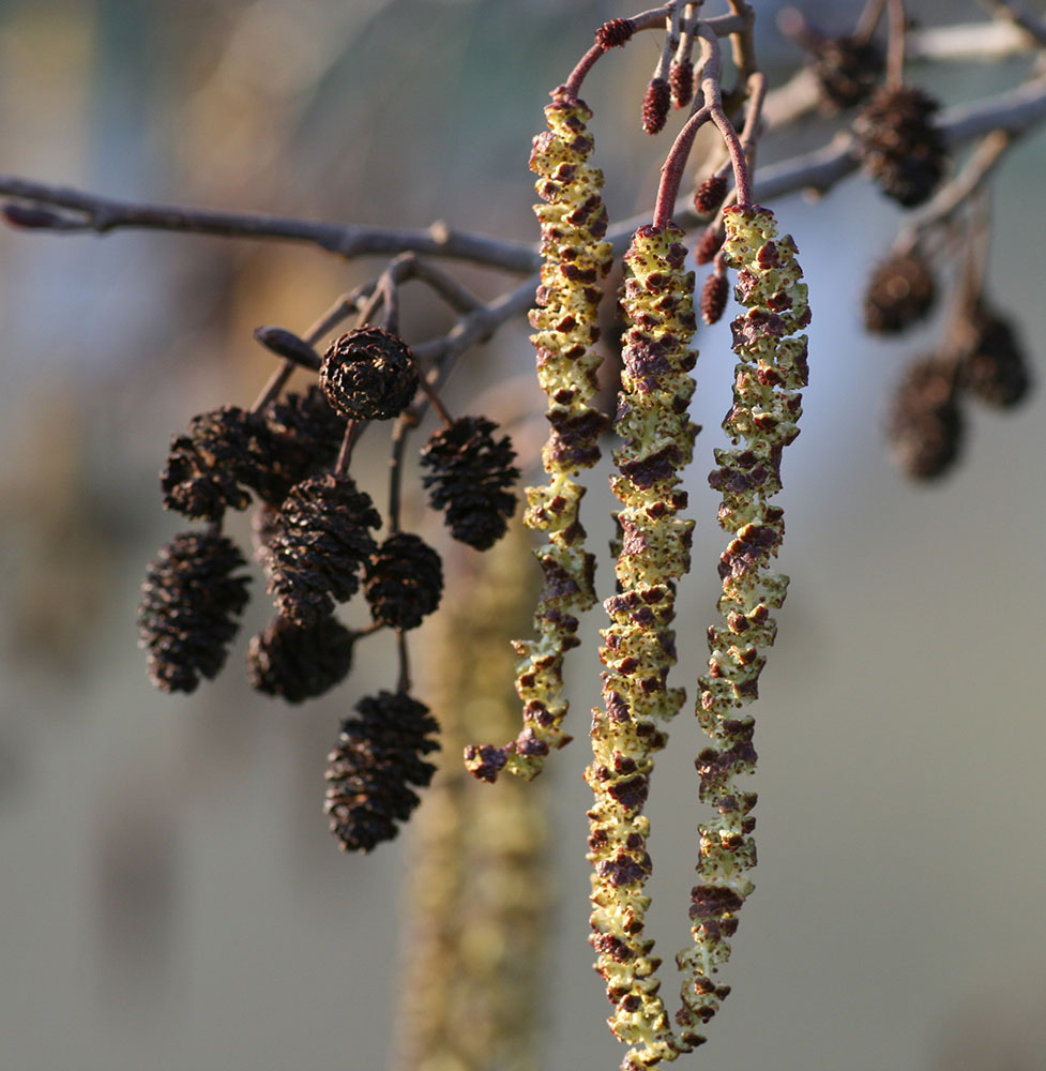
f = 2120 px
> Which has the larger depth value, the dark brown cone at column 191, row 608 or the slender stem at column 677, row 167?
That's the dark brown cone.
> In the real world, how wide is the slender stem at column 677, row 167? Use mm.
I'd estimate 2 mm.
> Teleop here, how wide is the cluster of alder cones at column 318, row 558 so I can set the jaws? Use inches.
1.4 in or so.
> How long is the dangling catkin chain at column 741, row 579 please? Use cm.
It's 7.4 cm long.
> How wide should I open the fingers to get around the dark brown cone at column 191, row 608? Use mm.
Best guess: 11 mm.
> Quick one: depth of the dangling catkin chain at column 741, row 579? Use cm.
Somewhere near 19.6 cm.
